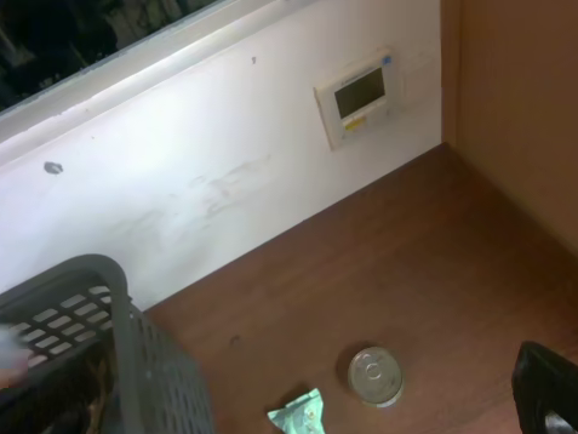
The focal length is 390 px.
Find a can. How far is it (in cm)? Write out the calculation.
Pixel: (376, 381)
Opposite edges: (355, 356), (398, 398)
Apparent size = sqrt((398 - 355)^2 + (398 - 356)^2) = 60 px
Physical size: about 7.7 cm
Distance from the camera = focal length * physical size / apparent size = 390 * 7.7 / 60 = 50.0 cm
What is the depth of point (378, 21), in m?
0.520
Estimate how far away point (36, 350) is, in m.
0.505
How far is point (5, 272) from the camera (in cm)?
53.4
